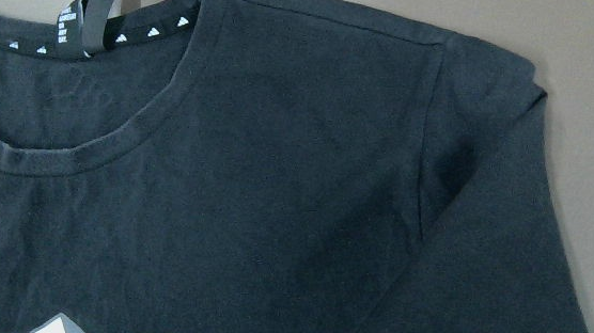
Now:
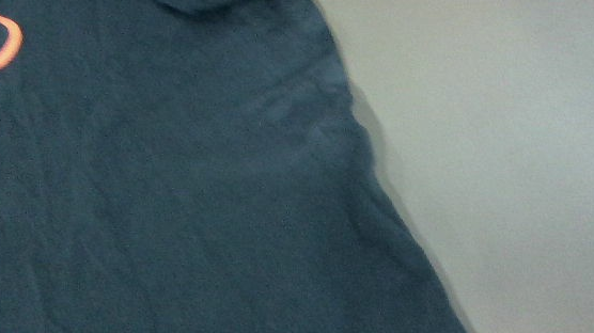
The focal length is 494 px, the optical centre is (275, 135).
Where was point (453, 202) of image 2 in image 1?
out of view
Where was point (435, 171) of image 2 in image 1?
out of view
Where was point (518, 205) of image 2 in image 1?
out of view
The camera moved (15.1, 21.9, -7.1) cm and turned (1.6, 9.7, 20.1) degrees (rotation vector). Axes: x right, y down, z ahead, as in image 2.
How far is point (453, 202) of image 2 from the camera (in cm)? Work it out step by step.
Same point in image 1: out of view, so can't triangulate
Estimated depth ~ 23.7 cm
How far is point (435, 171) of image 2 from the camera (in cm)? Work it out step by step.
Same point in image 1: out of view, so can't triangulate
Estimated depth ~ 24.2 cm
